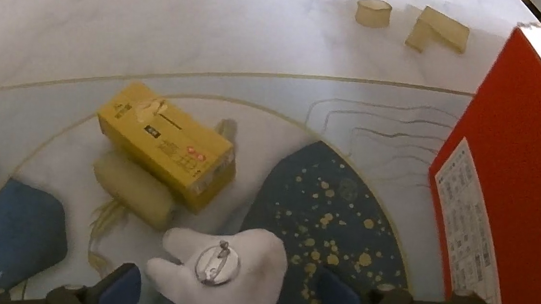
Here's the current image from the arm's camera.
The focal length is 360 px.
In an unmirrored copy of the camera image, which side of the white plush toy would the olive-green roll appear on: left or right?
left

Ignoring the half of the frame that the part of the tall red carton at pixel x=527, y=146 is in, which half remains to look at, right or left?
left

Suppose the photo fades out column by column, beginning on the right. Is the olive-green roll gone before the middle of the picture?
no

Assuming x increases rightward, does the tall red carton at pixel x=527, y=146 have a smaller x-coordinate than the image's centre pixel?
no

